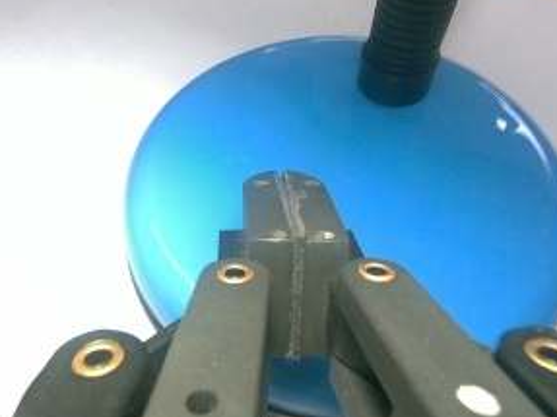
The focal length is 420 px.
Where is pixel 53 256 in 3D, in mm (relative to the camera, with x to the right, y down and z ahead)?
(-76, 16, 136)

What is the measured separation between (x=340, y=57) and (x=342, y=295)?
10.8 cm

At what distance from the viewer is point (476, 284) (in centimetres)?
11.1

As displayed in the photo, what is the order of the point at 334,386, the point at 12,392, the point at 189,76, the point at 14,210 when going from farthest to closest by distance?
1. the point at 189,76
2. the point at 14,210
3. the point at 12,392
4. the point at 334,386

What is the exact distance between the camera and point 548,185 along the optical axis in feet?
0.42

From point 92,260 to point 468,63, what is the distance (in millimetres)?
180

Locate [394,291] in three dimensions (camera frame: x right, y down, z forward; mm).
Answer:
(19, 13, 69)

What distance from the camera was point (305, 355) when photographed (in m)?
0.08

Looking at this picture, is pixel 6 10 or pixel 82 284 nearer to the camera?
pixel 82 284

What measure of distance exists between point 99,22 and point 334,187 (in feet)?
0.54

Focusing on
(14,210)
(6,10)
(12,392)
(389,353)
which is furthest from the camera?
(6,10)

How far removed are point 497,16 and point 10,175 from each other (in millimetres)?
234

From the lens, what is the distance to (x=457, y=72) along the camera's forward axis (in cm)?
15.3

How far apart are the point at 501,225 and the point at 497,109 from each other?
1.80 inches

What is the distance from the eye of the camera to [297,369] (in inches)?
3.68

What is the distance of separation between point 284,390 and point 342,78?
10.4 cm

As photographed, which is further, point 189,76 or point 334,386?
point 189,76

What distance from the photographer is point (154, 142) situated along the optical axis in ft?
0.44

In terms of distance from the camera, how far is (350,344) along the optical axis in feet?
0.25

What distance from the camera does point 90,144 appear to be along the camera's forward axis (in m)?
0.16

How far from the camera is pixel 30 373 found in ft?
0.38

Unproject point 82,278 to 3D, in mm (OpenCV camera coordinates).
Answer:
(-64, 23, 132)

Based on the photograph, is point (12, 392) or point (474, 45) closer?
point (12, 392)
